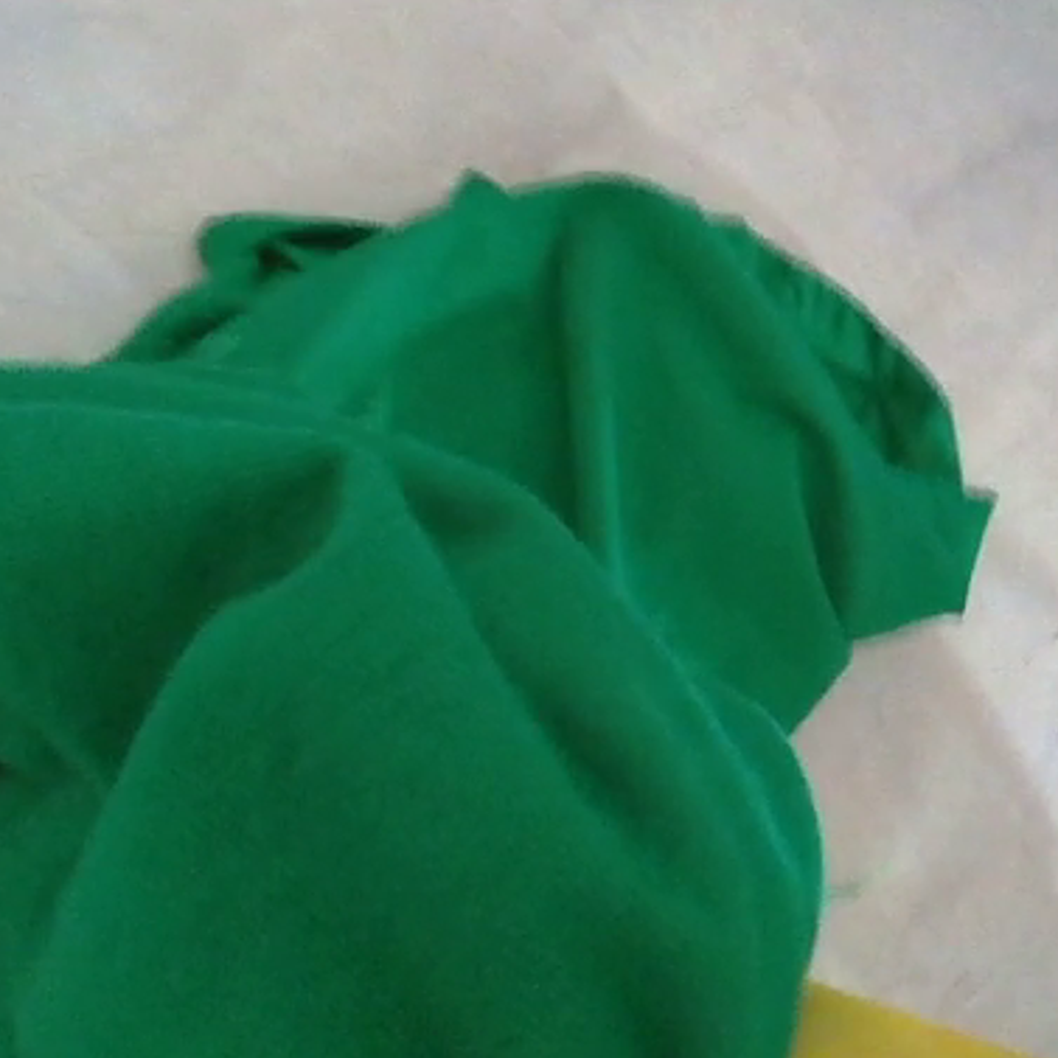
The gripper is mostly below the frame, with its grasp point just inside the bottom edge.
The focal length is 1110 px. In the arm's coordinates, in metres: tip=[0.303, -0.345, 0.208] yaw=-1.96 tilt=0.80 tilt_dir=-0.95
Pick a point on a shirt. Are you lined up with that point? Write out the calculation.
Shirt: at (332, 644)
Spot straight below the gripper: (190, 884)
Error right in the image: about -0.026 m, after correcting for the viewing angle (in raw pixels, the point is right of the landing spot)
Error up in the image: about 0.027 m
Image right, in the arm's axes = (cos(yaw), sin(yaw)) = (cos(-1.96), sin(-1.96)) = (-0.379, -0.925)
Image up, in the arm's axes = (-sin(yaw), cos(yaw)) = (0.925, -0.379)
Move = error right * image right + error up * image up = -0.026 * (-0.379, -0.925) + 0.027 * (0.925, -0.379) = (0.035, 0.014) m
New position = tip + move = (0.303, -0.345) + (0.035, 0.014) = (0.338, -0.331) m
Length of the move = sqrt(0.035^2 + 0.014^2) = 0.038 m
Lined up (within 0.02 m)? 0.038 >= 0.02, so no
